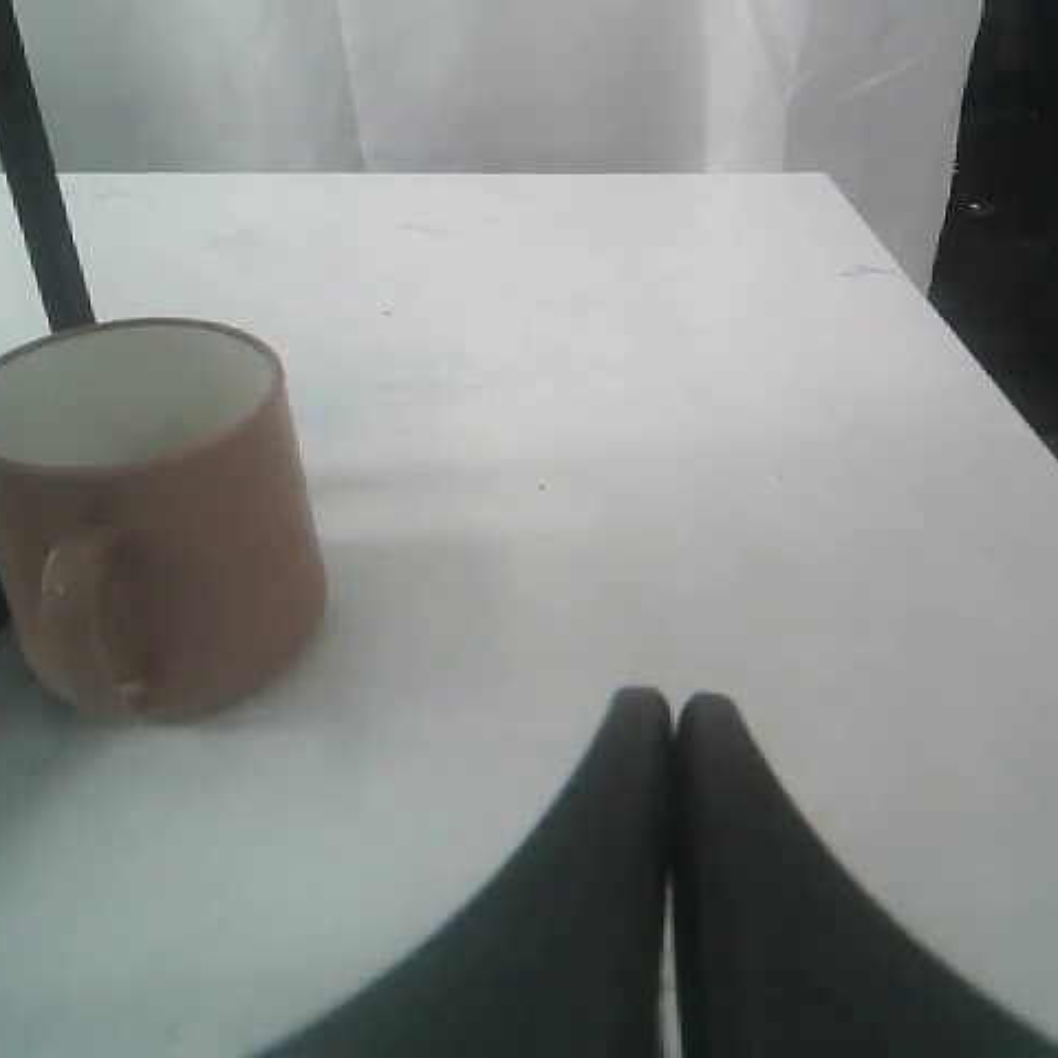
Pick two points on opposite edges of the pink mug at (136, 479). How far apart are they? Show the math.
Real span: about 12.2 cm
Edge pixels: (104, 325), (187, 720)
Span in pixels = sqrt((187 - 104)^2 + (720 - 325)^2) = 404 px
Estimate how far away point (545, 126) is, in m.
0.834
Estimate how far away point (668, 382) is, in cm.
51.9
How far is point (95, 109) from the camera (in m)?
0.770
